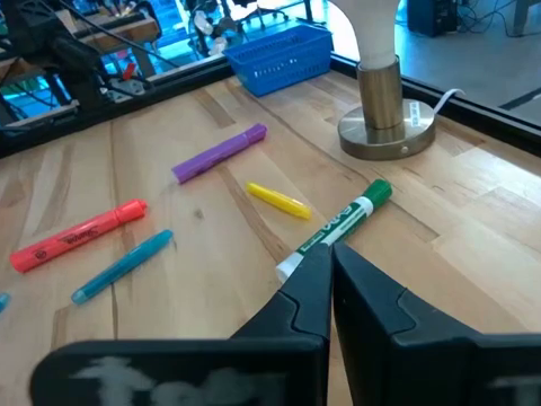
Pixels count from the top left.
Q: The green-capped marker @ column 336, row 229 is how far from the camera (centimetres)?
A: Around 26.7 centimetres.
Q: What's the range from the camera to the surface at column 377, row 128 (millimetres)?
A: 356 millimetres from the camera.
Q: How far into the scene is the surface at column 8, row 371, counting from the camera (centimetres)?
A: The camera is 26.1 centimetres from the surface at column 8, row 371.
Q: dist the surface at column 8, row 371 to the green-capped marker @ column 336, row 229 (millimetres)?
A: The distance is about 243 millimetres.
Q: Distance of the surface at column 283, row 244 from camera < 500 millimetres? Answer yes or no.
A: Yes
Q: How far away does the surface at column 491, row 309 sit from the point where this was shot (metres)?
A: Roughly 0.203 metres from the viewpoint.
